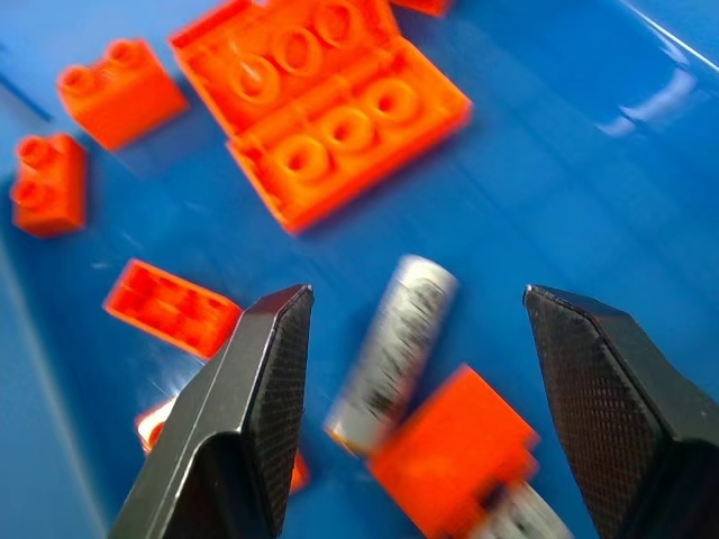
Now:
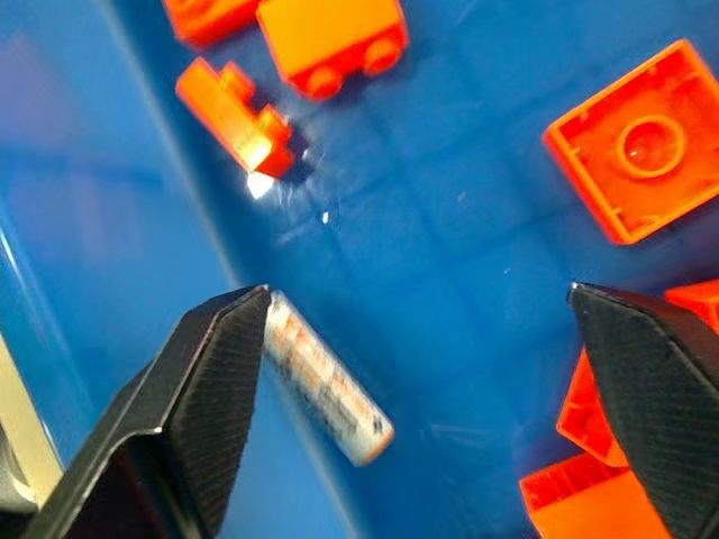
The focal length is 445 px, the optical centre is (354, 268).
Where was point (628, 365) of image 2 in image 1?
on the gripper
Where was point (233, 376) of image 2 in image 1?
on the gripper
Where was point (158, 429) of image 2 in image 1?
on the gripper
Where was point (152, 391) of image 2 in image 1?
on the gripper
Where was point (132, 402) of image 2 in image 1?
on the gripper
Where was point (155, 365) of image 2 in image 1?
on the gripper
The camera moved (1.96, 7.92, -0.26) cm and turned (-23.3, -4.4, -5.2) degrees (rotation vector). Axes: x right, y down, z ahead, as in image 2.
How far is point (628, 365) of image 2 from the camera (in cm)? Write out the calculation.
Match in image 1: it moves with the camera, so can't triangulate
Estimated depth: about 8.1 cm
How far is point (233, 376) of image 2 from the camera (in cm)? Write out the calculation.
Match in image 1: it moves with the camera, so can't triangulate
Estimated depth: about 7.6 cm
